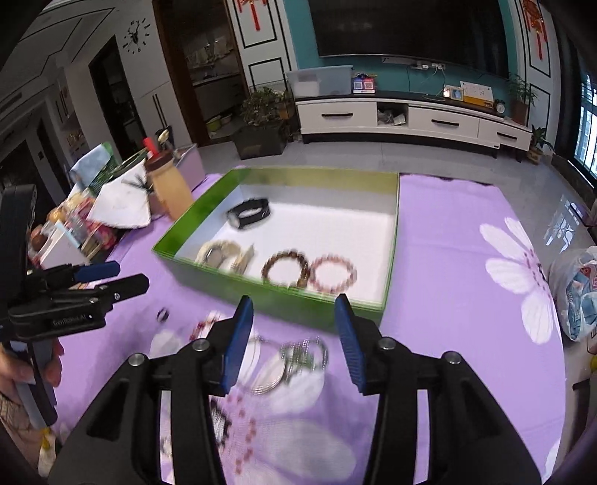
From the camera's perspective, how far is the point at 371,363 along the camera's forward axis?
70 mm

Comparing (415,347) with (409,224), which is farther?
(409,224)

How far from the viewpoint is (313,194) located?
358mm

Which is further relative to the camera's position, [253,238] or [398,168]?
[398,168]

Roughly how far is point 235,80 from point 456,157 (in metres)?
3.464

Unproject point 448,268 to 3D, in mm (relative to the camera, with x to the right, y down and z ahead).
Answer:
(194, 32, 243)

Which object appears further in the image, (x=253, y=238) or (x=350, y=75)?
(x=350, y=75)

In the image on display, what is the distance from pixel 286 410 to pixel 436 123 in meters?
1.868

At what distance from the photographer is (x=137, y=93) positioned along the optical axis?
6.464ft

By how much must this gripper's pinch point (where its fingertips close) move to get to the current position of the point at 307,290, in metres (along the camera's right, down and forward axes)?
(0.013, 0.018, 0.132)

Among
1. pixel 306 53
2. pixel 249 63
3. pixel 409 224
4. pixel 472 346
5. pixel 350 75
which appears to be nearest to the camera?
pixel 472 346

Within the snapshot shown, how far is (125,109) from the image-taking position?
268.1 cm

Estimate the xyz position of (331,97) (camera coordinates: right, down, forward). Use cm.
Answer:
(26.9, -106.7, 143.1)

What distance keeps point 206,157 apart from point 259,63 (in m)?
1.063

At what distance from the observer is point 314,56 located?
4.757 ft

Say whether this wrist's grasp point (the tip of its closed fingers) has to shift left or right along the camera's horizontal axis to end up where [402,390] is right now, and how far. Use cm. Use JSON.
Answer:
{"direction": "right", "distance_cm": 3.1}

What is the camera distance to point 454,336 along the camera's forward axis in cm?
18.2

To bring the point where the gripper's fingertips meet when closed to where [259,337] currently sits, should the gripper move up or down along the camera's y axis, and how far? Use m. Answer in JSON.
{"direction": "down", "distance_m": 0.066}

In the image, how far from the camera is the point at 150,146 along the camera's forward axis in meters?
0.357

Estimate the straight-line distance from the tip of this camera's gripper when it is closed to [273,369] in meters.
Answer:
0.117

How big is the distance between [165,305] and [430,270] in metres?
0.357

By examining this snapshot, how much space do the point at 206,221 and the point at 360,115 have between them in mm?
1574

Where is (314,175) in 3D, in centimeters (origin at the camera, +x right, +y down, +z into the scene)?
(2.9, -10.1, 33.2)

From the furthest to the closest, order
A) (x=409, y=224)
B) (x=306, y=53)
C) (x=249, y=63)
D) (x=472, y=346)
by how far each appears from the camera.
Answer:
(x=249, y=63) → (x=306, y=53) → (x=409, y=224) → (x=472, y=346)

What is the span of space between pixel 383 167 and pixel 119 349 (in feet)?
4.948

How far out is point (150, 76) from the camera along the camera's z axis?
5.833ft

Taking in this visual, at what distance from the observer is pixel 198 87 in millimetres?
2357
